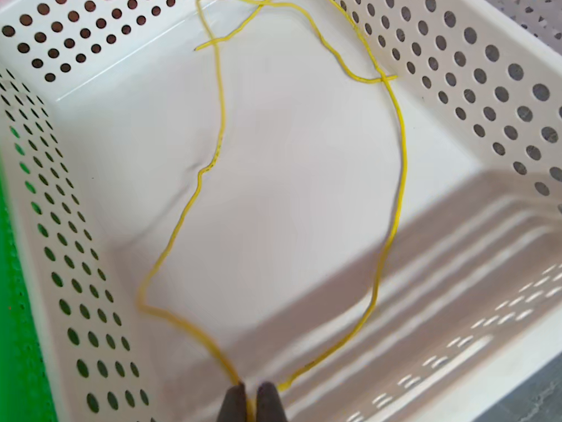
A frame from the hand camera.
### To look directly at the white basket near [520, 255], should a person facing the camera head-on turn left or right?
Left

### Of the right or left border of the picture, which does the white basket near [520, 255] sit nearer to?
Right

